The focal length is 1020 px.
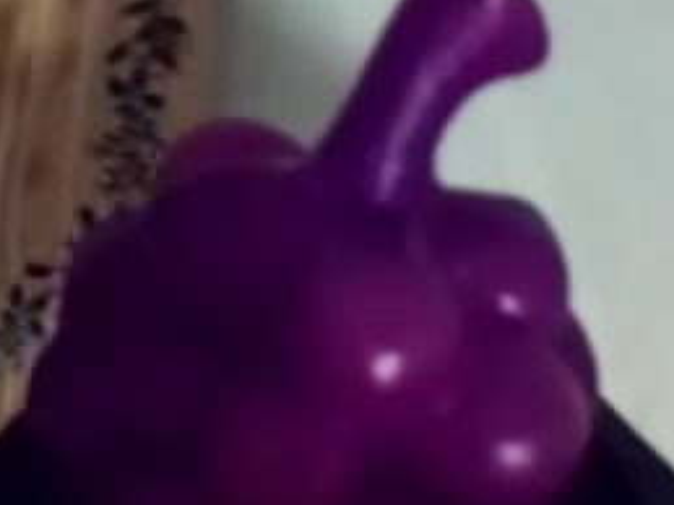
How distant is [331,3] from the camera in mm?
322

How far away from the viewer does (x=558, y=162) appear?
0.36 metres

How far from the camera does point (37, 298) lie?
0.30 m

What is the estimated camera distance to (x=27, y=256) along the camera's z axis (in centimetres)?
29.9

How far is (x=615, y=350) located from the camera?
376mm

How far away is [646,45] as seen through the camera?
0.36 m

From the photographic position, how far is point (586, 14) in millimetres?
350

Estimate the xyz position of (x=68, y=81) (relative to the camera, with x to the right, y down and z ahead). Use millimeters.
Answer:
(-81, -51, 296)

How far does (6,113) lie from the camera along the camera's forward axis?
0.969 ft

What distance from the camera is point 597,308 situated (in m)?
0.37

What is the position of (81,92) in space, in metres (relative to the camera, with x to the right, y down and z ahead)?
(-0.077, -0.048, 0.297)

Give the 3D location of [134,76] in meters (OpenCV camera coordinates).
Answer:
(-0.061, -0.053, 0.299)
